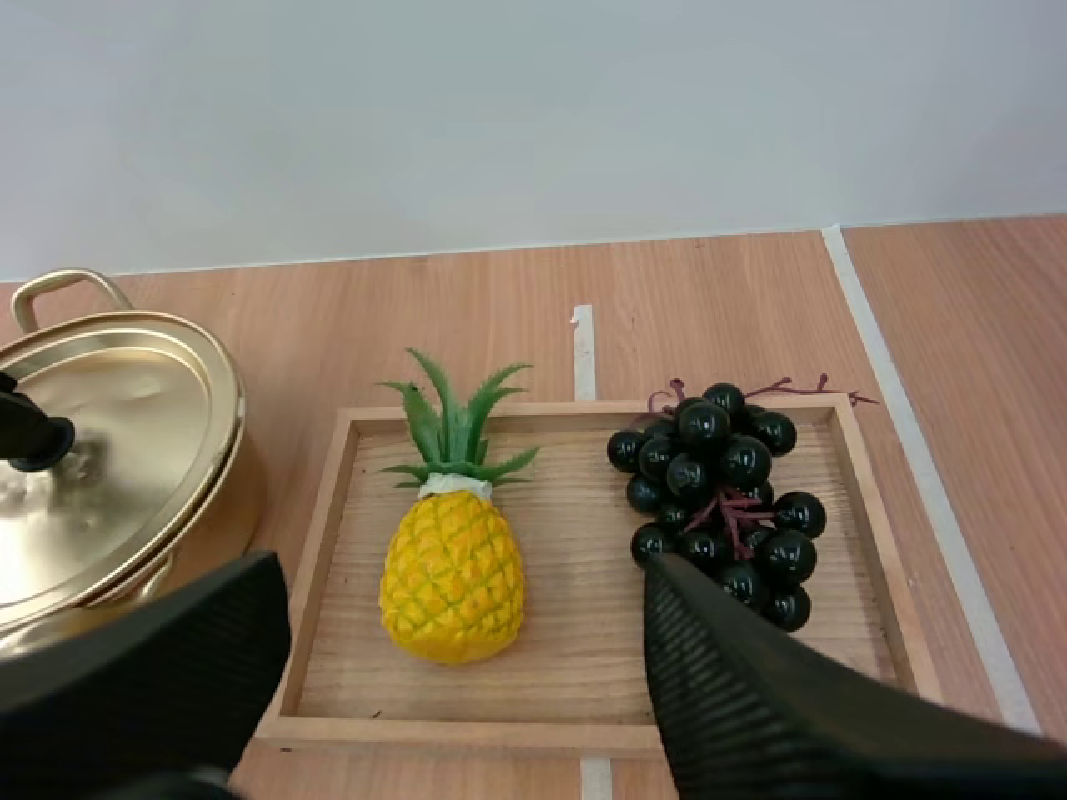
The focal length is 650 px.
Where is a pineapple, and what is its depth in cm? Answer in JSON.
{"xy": [454, 584], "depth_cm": 23.7}
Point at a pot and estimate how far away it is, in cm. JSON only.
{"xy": [130, 484], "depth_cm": 27.1}
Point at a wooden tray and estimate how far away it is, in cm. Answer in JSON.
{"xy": [564, 690], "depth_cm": 26.6}
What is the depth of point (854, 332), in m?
0.373
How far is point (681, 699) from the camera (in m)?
0.094
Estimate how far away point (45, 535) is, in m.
0.259
